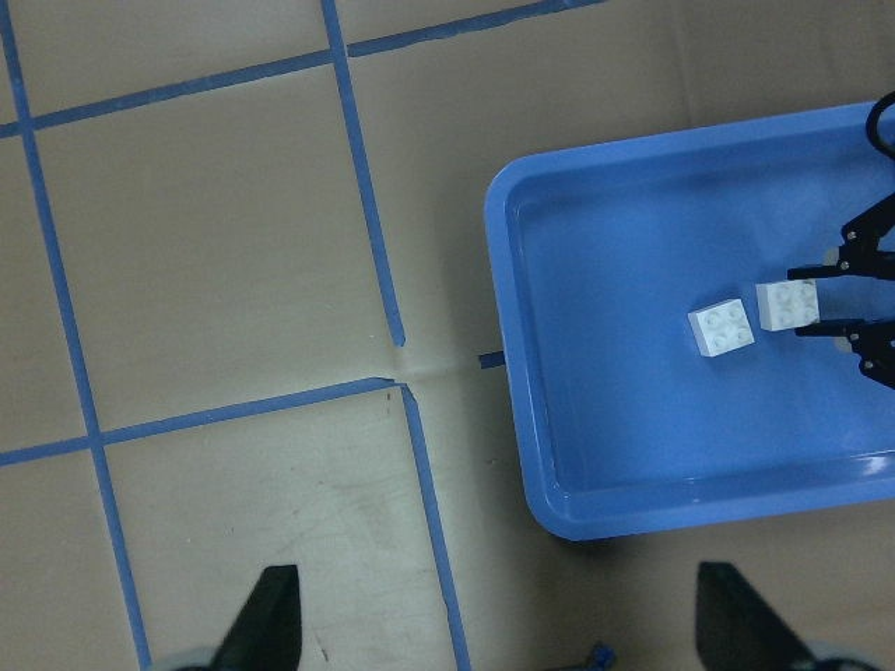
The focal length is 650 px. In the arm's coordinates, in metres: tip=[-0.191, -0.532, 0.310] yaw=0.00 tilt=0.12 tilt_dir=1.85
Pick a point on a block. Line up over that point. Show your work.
Block: at (719, 325)
Spot straight below the gripper: (486, 415)
Offset right in the picture ≈ 0.161 m
Offset up in the picture ≈ 0.063 m
Picture right, in the arm's axes = (cos(yaw), sin(yaw)) = (cos(0.00), sin(0.00)) = (1.000, 0.000)
Picture up, in the arm's axes = (-sin(yaw), cos(yaw)) = (0.000, 1.000)
Move = offset right × picture right + offset up × picture up = 0.161 × (1.000, 0.000) + 0.063 × (0.000, 1.000) = (0.161, 0.063) m
New position = tip + move = (-0.191, -0.532) + (0.161, 0.063) = (-0.030, -0.469) m
Length of the move = √(0.161² + 0.063²) = 0.173 m
Already lined up (within 0.02 m)? 0.173 ≥ 0.02, so no
